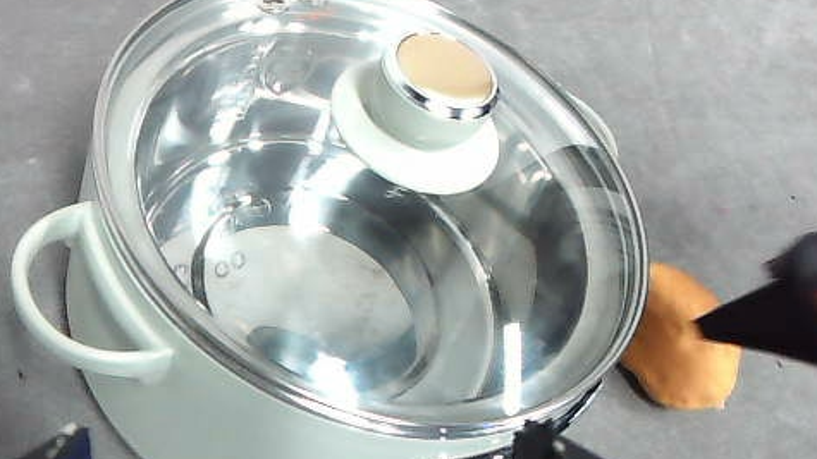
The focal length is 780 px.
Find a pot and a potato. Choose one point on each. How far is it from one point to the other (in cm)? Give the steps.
Pot: pixel (188, 411), depth ≈ 29.3 cm
Potato: pixel (680, 342), depth ≈ 45.0 cm
Gap in the image plane ≈ 25.9 cm
Depth gap = 45.0 - 29.3 = 15.7 cm
Total distance = √(gap in the image plane² + depth gap²) = √(25.9² + 15.7²) = 30.3 cm
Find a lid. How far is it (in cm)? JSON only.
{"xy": [258, 222], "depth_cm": 43.8}
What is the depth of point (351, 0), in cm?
37.8
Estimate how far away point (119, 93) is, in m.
0.31
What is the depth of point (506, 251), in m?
0.41
